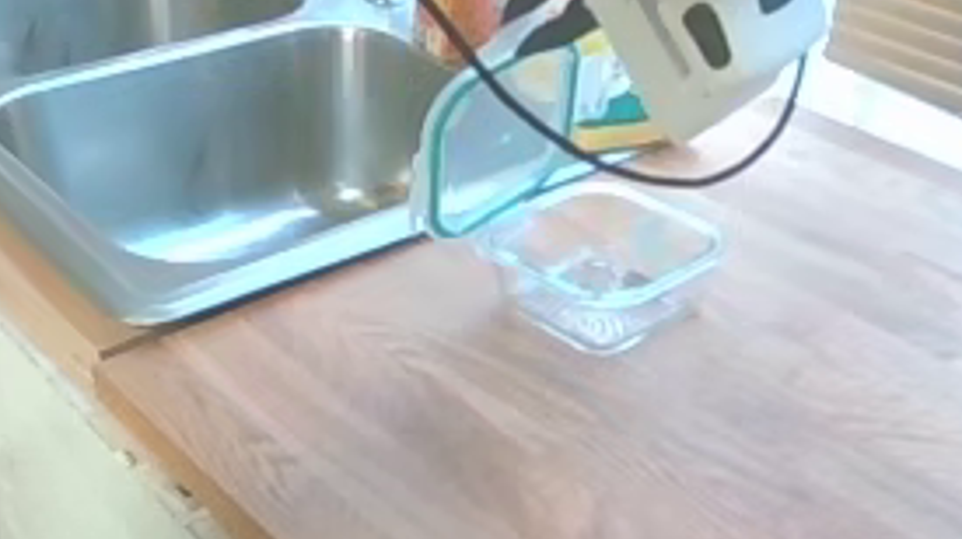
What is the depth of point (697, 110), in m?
0.664
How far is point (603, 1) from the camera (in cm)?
69.3
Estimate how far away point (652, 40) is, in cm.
67.7
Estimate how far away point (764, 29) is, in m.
0.624
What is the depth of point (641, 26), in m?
0.678
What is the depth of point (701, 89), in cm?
65.8
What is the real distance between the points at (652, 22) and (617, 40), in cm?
3.0
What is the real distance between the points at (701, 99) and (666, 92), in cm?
3.1
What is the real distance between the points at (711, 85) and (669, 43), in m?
0.040
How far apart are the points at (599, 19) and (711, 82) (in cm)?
9.2
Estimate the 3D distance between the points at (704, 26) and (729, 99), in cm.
4.5
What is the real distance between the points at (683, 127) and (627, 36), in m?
0.054
